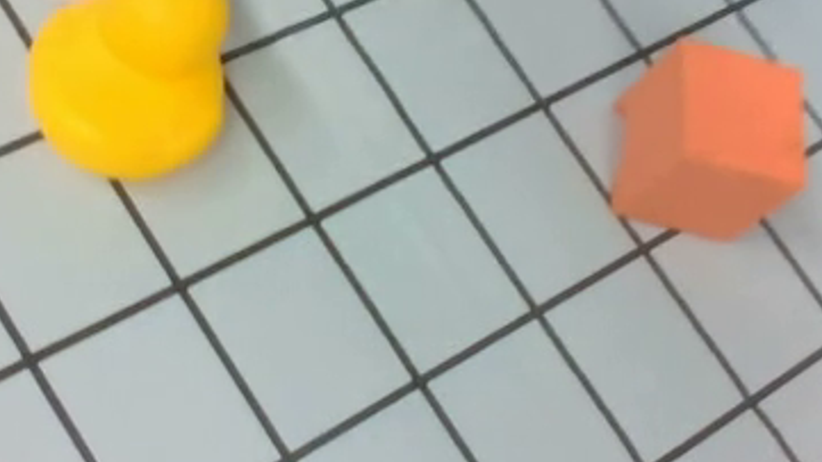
Q1. If the yellow duck at [130, 69] were pushed straight away from the orange cube at [709, 135], which way would it move from the camera's view, right or left? Format: JSON
A1. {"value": "left"}

Q2. Compared with the spot now at the image centre, does the orange cube at [709, 135] slip out of the picture later or earlier when the camera turns right? Format: JSON
A2. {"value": "later"}

